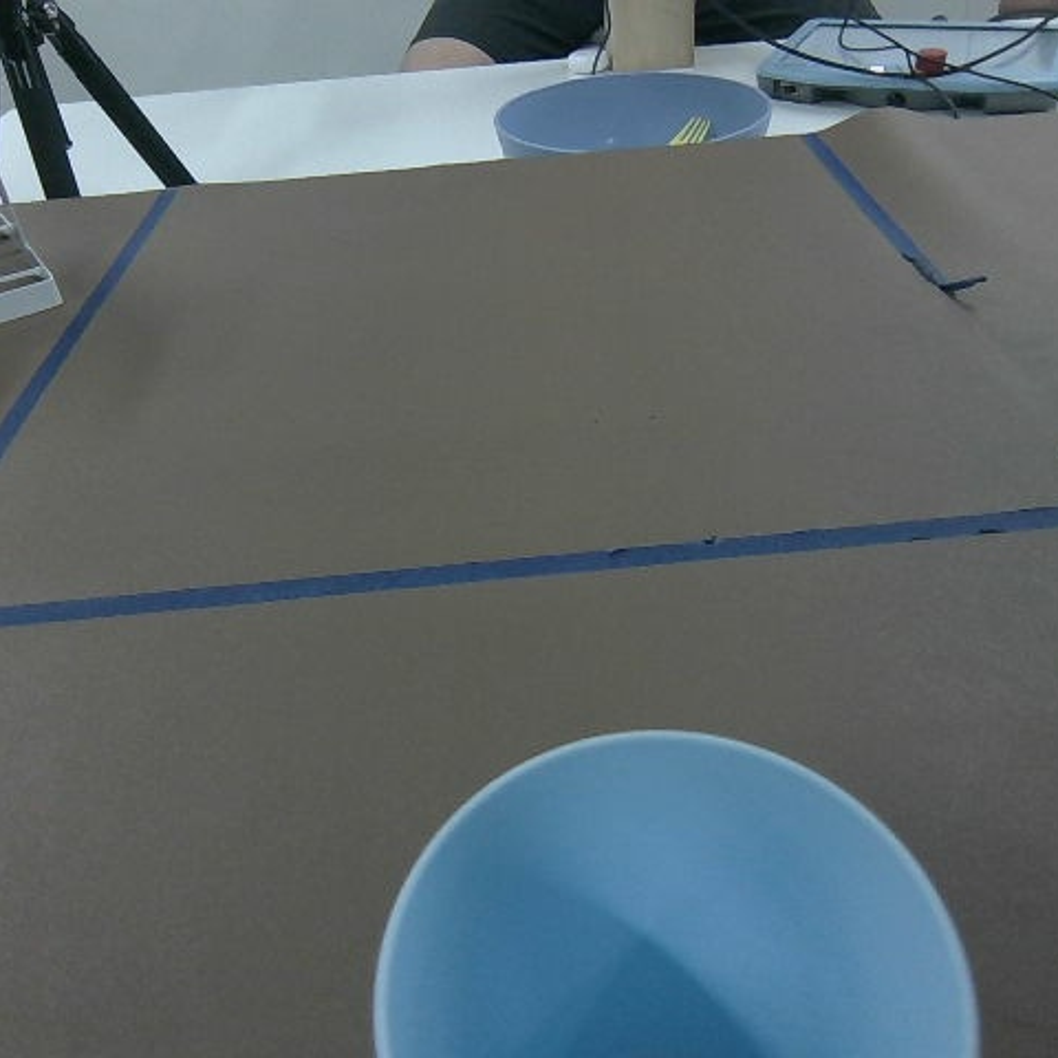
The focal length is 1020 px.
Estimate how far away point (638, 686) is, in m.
0.285
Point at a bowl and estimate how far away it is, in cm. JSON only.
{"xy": [611, 111], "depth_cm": 79.7}
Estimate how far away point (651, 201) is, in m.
0.568
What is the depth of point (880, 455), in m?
0.365
